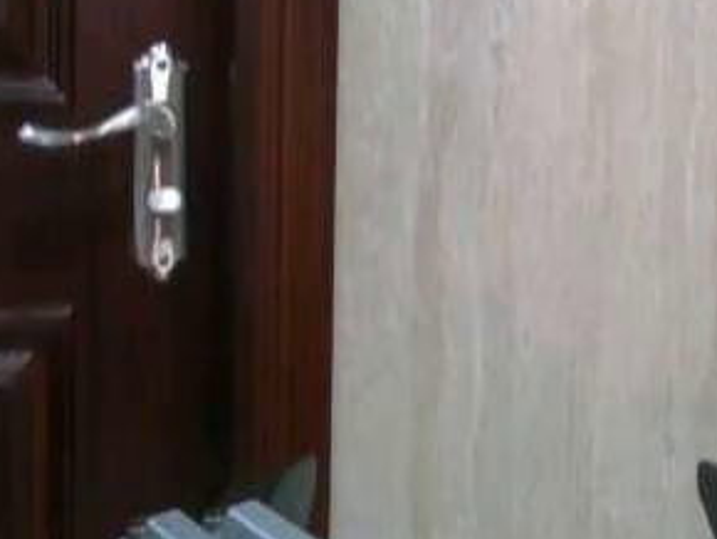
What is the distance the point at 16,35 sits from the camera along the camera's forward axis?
67.2 centimetres

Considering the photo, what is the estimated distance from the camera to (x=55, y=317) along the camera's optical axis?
2.279 feet

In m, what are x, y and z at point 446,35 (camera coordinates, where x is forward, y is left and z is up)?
(0.664, -0.074, 0.147)

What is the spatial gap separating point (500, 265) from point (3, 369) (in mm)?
408

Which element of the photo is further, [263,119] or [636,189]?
[636,189]

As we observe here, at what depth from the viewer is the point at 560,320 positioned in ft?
2.343

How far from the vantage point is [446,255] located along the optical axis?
26.75 inches

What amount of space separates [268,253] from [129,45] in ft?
0.621

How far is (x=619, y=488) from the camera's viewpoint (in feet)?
2.450

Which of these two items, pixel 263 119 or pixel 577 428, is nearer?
pixel 263 119

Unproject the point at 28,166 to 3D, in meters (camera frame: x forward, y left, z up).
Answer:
(0.680, 0.261, 0.063)

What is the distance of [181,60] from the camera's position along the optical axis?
69.7 cm

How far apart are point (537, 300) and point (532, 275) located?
0.017m

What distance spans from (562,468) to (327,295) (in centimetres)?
26.1

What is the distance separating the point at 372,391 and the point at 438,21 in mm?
236

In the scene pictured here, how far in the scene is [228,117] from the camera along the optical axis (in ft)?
2.240

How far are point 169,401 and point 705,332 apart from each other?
0.505m

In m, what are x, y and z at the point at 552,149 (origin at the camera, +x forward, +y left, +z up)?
(0.700, -0.173, 0.080)

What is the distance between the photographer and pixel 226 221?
0.689 meters

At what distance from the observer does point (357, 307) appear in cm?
66.1
